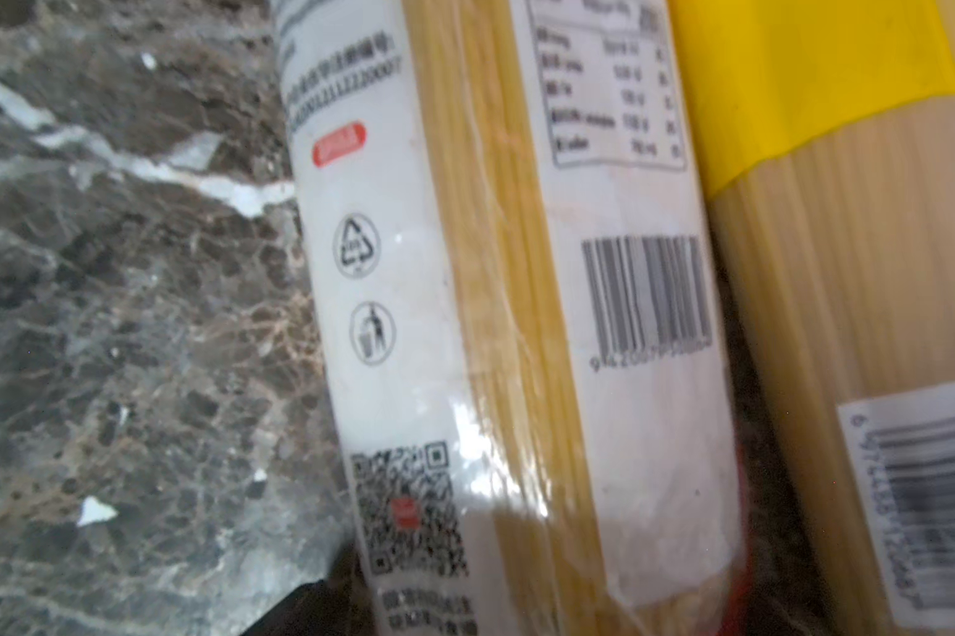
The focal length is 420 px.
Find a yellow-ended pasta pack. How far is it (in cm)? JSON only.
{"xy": [501, 204], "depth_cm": 6.9}
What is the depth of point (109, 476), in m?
0.10
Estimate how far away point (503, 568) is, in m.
0.07
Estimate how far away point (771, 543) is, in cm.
10.1
